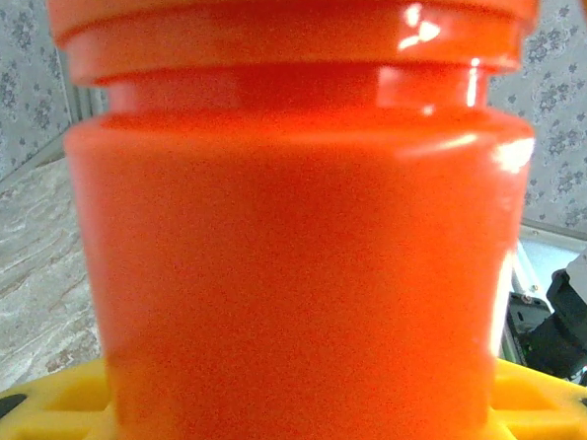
Input: the depth at the bottle at (300, 255)? Give it in inches.
Output: 1.8
Input: Find the depth of the spot at pixel (563, 99). Give it in inches.
Output: 23.5
Input: I want to know how far the spot at pixel (540, 39) is from the camera. Give it in inches.
Output: 21.8
Input: Hey, which is nearer the camera, the spot at pixel (444, 191) or the spot at pixel (563, 17)?
Output: spot at pixel (444, 191)
Input: Now find how far the bottle at (300, 255) is from the spot at pixel (398, 398). Give it in inches.
Output: 1.0
Input: Would you say the spot at pixel (45, 254) is behind the spot at pixel (266, 243), depth-wise, from the camera's view?
Output: Yes.
Input: Give the depth of the spot at pixel (398, 398) relative to the camera. Give it in inches.
Output: 2.1
Input: what's the real distance the spot at pixel (563, 99) to the spot at pixel (444, 191)
Give it in inches.
Output: 28.0
